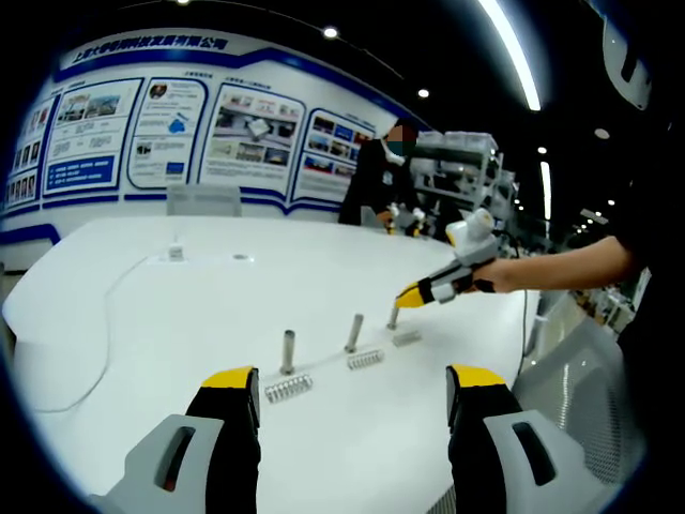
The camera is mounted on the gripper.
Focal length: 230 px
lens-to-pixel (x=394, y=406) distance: 0.21 m
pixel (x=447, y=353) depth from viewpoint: 0.33 m
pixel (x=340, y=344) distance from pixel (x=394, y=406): 0.12 m
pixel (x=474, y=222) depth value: 0.28 m
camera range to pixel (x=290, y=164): 2.18 m
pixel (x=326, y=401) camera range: 0.21 m
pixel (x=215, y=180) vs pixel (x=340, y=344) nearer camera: pixel (x=340, y=344)
